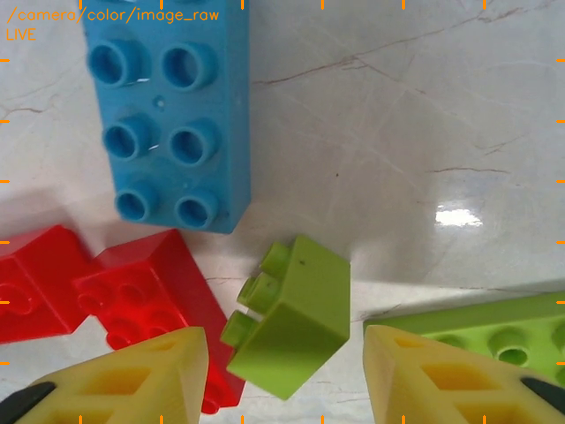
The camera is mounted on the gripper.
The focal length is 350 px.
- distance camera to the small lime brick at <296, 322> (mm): 81
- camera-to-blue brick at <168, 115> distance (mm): 77
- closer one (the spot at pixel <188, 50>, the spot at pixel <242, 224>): spot at pixel <188, 50>
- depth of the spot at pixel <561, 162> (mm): 84
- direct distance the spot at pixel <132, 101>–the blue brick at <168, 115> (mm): 9
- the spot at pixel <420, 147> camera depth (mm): 89
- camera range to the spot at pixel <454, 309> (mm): 108
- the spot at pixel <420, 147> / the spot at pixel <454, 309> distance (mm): 54
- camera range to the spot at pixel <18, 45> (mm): 96
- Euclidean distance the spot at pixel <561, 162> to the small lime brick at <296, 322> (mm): 76
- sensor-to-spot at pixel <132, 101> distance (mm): 77
